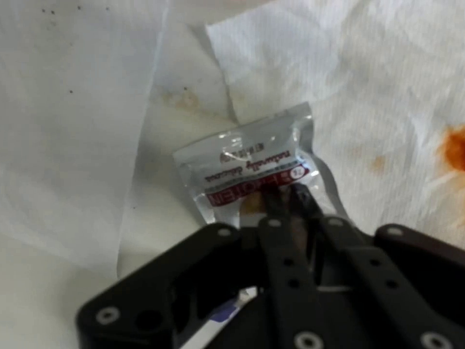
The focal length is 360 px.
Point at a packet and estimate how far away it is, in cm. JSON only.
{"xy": [256, 155], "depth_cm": 16.3}
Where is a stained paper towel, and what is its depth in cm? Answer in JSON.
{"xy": [403, 67], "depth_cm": 14.2}
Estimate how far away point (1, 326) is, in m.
0.29
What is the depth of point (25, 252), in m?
0.24
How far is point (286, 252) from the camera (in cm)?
10.2
